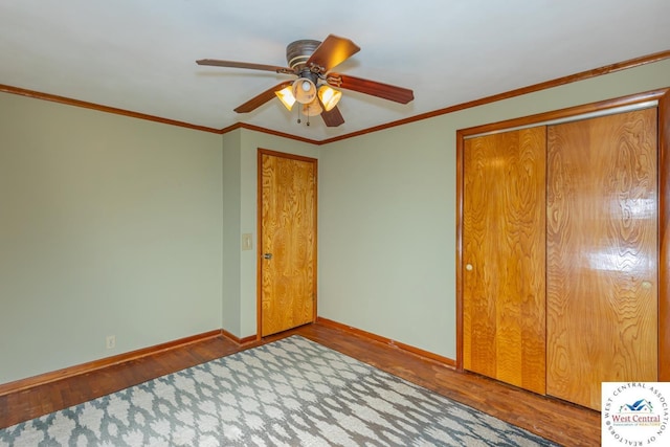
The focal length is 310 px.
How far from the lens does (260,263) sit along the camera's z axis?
3.51 m

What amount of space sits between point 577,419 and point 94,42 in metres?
3.93

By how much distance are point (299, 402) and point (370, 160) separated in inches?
97.7

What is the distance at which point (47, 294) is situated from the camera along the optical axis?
2564 mm

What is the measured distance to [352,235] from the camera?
12.3 feet

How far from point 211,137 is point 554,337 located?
380 centimetres

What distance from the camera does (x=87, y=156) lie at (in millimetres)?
2738

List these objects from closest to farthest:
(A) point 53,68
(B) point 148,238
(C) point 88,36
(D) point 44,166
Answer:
(C) point 88,36 → (A) point 53,68 → (D) point 44,166 → (B) point 148,238

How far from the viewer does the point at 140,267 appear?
3.05 metres

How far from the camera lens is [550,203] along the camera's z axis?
234 cm

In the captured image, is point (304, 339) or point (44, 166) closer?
point (44, 166)

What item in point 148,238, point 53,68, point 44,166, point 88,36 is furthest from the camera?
point 148,238

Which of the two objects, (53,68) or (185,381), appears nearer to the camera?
(53,68)

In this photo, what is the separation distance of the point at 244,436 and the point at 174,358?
4.86 ft

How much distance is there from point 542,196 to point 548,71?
888mm

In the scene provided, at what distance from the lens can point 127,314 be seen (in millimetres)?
2973

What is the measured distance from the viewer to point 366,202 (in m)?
3.57

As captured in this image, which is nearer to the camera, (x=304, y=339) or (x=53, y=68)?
(x=53, y=68)

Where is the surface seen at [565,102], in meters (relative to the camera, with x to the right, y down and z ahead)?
(1.70, -0.90, 2.27)

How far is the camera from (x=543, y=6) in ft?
4.97

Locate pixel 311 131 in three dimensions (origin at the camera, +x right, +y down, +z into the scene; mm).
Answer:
(-277, -1083, 3619)

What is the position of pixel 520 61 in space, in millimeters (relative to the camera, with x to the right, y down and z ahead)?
(1227, -1072, 2033)

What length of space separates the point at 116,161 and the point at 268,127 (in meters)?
1.50
